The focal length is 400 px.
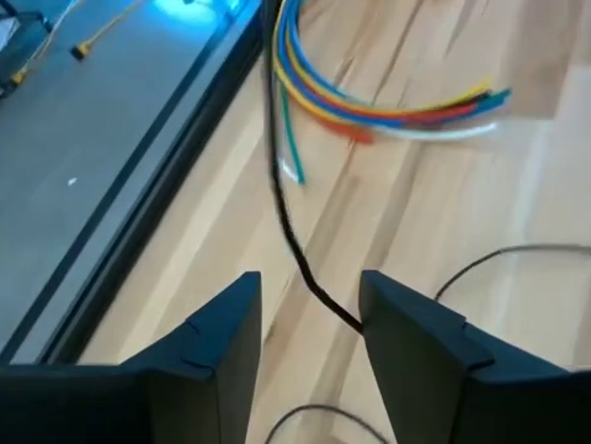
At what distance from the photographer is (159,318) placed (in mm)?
292

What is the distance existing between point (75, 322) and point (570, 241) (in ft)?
1.120

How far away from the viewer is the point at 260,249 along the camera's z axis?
298 millimetres

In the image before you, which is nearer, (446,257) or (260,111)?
(446,257)

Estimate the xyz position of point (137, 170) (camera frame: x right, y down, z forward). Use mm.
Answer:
(-663, -214, 1619)

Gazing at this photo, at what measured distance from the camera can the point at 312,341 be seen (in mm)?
253

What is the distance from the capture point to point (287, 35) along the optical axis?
398mm

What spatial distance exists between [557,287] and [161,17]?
246.4 cm

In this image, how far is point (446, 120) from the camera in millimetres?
304

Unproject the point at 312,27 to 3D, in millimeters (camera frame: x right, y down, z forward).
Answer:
(16, -200, 412)

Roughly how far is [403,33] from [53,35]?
2.942 meters

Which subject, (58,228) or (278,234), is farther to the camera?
(58,228)

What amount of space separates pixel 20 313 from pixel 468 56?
1670 mm

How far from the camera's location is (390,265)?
264 mm

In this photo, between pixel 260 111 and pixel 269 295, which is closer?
pixel 269 295

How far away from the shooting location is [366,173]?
0.305 meters

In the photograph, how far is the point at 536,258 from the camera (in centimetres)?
24.1

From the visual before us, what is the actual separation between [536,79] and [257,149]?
218 mm

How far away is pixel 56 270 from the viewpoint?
147.1 cm

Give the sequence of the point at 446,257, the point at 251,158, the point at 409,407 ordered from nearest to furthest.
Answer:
1. the point at 409,407
2. the point at 446,257
3. the point at 251,158

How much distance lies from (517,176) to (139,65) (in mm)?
2135

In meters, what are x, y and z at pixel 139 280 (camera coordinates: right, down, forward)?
(-0.127, 0.048, 0.315)

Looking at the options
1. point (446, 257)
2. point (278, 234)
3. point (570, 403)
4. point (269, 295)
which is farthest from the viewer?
point (278, 234)
